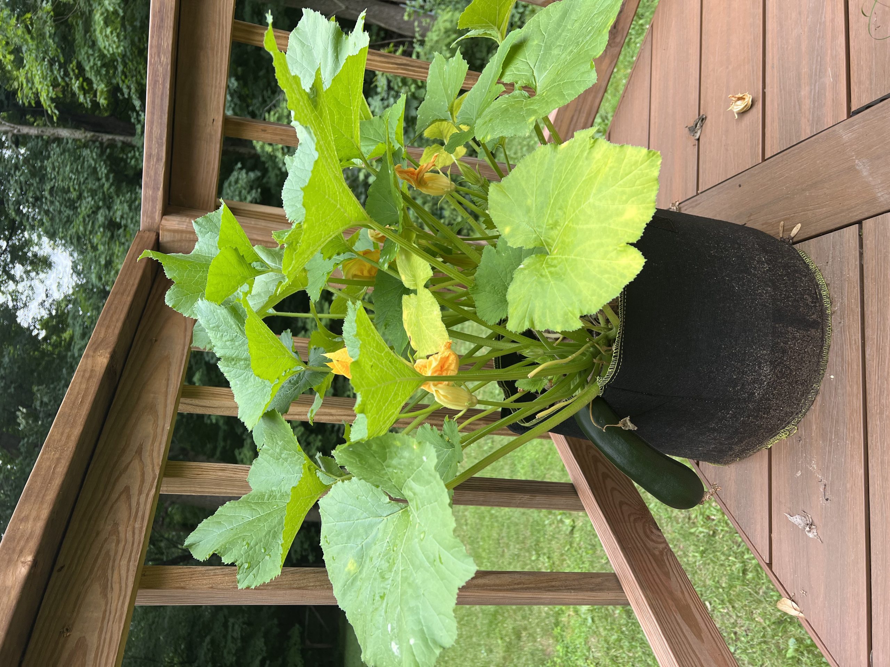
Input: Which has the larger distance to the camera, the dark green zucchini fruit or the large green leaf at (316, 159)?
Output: the dark green zucchini fruit
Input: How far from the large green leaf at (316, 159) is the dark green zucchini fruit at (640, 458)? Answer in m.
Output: 0.57m
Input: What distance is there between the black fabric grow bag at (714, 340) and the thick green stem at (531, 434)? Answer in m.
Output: 0.27m
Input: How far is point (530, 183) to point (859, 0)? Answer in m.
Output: 0.60m
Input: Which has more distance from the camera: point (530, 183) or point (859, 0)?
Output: point (859, 0)
